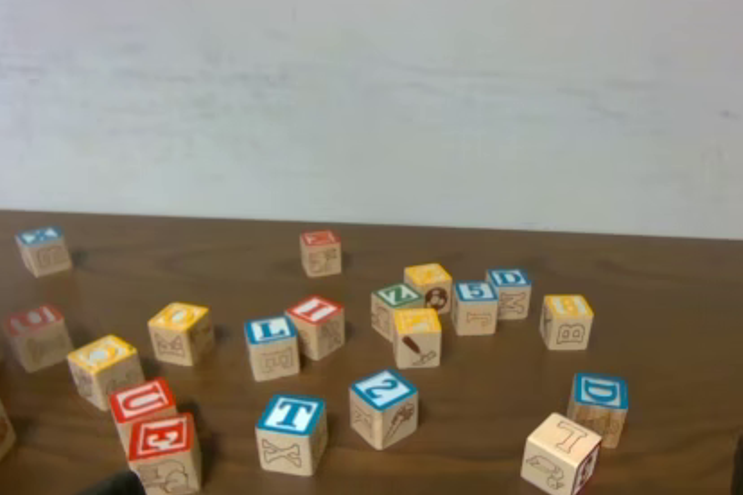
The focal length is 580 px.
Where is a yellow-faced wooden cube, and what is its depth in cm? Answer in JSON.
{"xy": [104, 363], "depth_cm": 34.5}
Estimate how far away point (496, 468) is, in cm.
33.2
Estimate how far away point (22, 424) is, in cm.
34.2
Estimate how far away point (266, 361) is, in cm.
38.0
